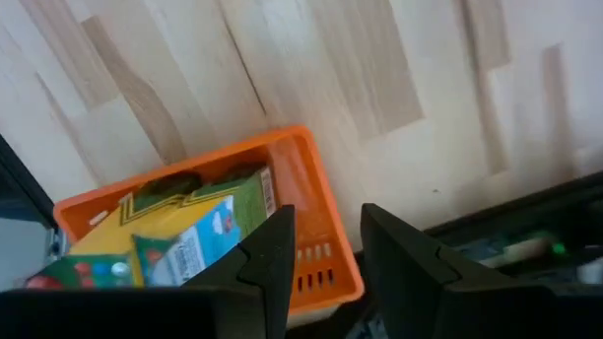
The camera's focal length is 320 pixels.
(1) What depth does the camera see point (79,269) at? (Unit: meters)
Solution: About 0.137 m.
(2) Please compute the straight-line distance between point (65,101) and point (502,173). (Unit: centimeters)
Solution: About 30.4 cm.
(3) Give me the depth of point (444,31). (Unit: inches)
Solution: About 7.6 in.
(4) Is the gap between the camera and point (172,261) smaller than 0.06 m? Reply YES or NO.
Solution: NO.
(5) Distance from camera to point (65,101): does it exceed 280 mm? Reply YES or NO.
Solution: NO.
